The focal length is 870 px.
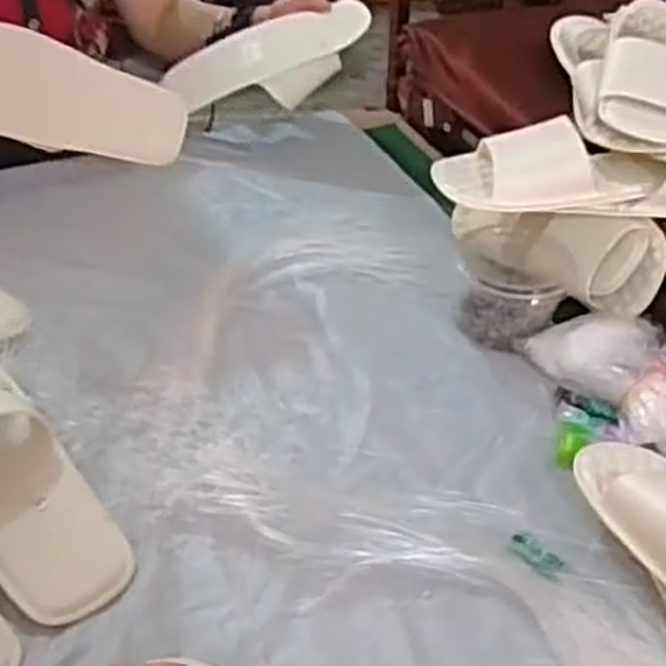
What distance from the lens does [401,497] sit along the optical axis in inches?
27.44

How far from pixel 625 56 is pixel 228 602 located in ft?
2.179

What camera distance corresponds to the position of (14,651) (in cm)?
57.0

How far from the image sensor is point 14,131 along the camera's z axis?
3.206 ft

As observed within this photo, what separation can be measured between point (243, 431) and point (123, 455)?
4.08 inches

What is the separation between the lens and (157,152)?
3.556 ft

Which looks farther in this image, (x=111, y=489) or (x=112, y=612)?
(x=111, y=489)

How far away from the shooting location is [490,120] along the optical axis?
3.458 ft

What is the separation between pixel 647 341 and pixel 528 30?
0.495 m

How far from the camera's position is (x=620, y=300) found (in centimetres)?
84.4

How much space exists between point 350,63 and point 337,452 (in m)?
2.278

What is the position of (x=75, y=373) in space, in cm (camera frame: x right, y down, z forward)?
(-22.9, 3.7, 77.5)

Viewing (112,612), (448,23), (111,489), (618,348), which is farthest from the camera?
(448,23)

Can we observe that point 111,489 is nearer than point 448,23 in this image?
Yes

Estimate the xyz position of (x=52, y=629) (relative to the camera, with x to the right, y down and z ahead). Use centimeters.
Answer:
(-19.6, 20.8, 58.9)

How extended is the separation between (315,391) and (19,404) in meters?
0.252

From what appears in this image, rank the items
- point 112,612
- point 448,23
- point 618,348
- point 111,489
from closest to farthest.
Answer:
point 112,612 < point 111,489 < point 618,348 < point 448,23

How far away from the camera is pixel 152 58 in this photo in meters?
1.332

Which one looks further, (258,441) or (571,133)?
(571,133)

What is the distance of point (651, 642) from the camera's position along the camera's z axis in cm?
59.5

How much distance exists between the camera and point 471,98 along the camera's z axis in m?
1.067

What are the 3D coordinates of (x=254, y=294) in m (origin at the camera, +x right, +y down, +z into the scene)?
(-0.078, -0.036, 0.871)

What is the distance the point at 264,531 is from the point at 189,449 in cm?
8.7
